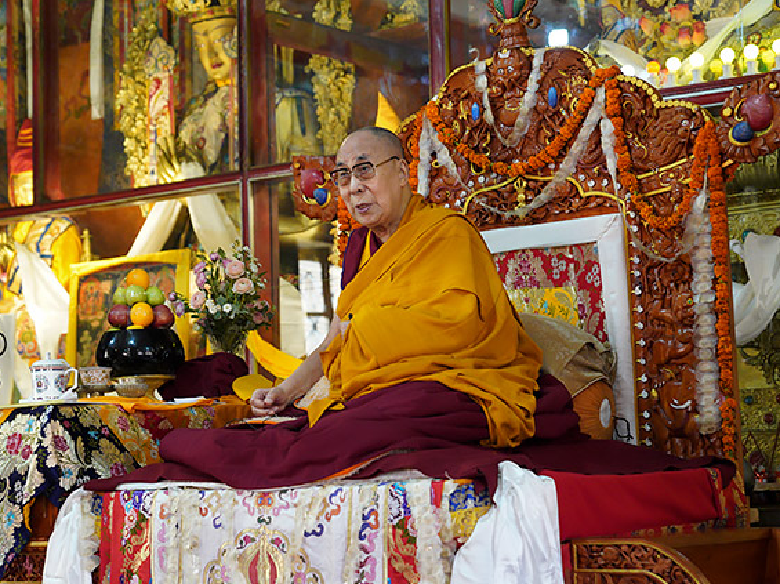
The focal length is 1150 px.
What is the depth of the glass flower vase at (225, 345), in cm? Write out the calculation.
Edge pixels: (207, 338), (247, 338)
Real size ≈ 16.3 cm
Size in pixels = 247 - 207 = 40 px
Depth = focal length * real size / size in pixels = 1150 * 16.3 / 40 = 468.6 cm
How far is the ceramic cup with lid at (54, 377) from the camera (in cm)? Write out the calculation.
Edge pixels: (31, 379), (78, 379)
Real size ≈ 15.6 cm
Size in pixels = 78 - 31 = 47 px
Depth = focal length * real size / size in pixels = 1150 * 15.6 / 47 = 381.7 cm
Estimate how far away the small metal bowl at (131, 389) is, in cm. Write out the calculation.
Edge pixels: (113, 386), (147, 393)
Real size ≈ 12.4 cm
Size in pixels = sqrt((147 - 113)^2 + (393 - 386)^2) = 35 px
Depth = focal length * real size / size in pixels = 1150 * 12.4 / 35 = 407.4 cm
